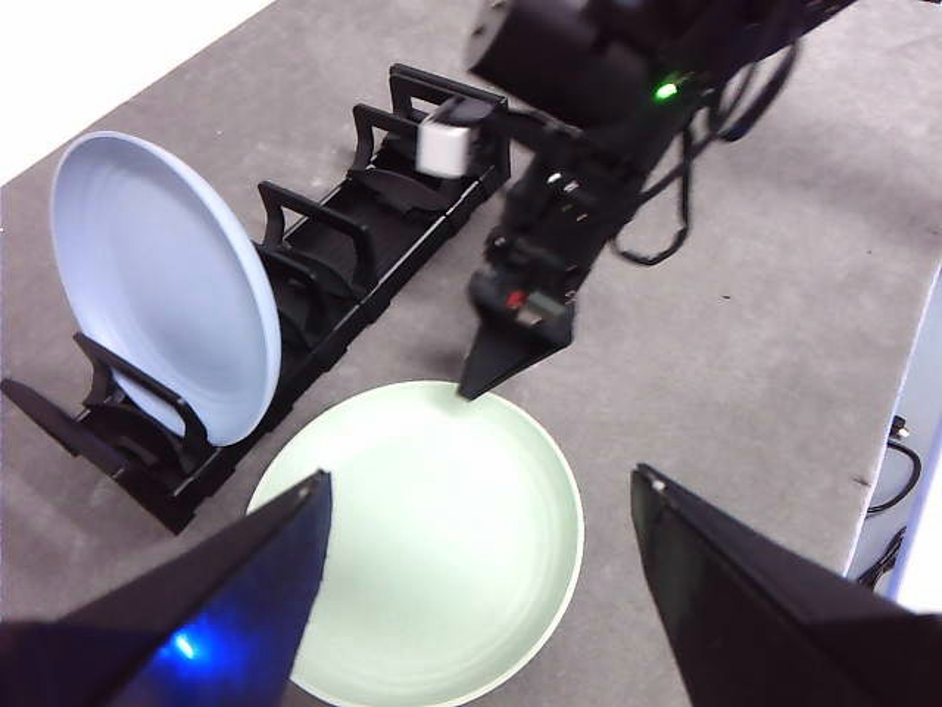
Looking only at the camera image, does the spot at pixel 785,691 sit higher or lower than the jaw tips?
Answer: Lower.
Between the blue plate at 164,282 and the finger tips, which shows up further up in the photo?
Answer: The blue plate at 164,282.
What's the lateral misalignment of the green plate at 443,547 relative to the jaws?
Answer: Left 2.3 cm.
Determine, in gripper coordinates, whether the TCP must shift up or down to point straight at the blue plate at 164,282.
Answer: Down.
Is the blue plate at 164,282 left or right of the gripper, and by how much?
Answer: Left 20.5 cm.
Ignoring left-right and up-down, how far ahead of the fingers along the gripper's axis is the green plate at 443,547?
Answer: 22.4 cm.
